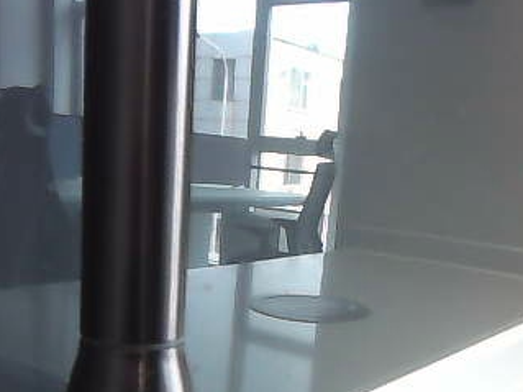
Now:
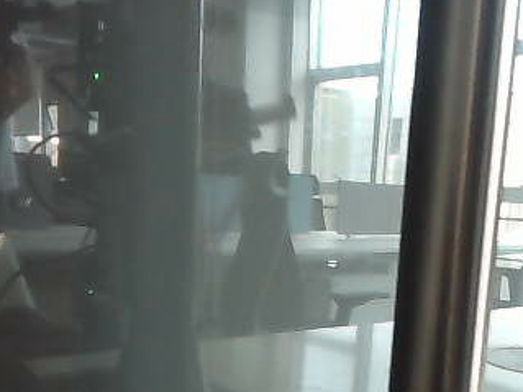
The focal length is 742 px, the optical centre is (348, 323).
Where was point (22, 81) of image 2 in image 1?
out of view
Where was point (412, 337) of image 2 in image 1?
[101, 270]
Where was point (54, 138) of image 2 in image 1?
out of view
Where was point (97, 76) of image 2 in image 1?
out of view
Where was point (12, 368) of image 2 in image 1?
out of view
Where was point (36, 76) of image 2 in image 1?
out of view
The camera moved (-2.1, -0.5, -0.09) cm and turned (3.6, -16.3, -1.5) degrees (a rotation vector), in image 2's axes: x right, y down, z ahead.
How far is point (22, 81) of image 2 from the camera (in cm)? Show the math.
Same point in image 1: out of view, so can't triangulate
Depth ~ 18.6 cm
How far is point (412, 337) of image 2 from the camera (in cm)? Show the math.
Same point in image 1: (101, 270)
Lens distortion: small
Without the rotation = (101, 270) rotated by (-3.6, 16.3, 1.5) degrees = (322, 315)
Shift in x = 322 - 412 = -90 px
Pixels from centre = 322 - 348 = -26 px
Depth = (focal length * move right - pixels from centre * move ahead) / shift = (742 * (-2.1) - (-26) * (-0.09)) / (-90) = (-1558.2 - 2.34) / (-90) = -1560.54 / (-90) = 17.3 cm
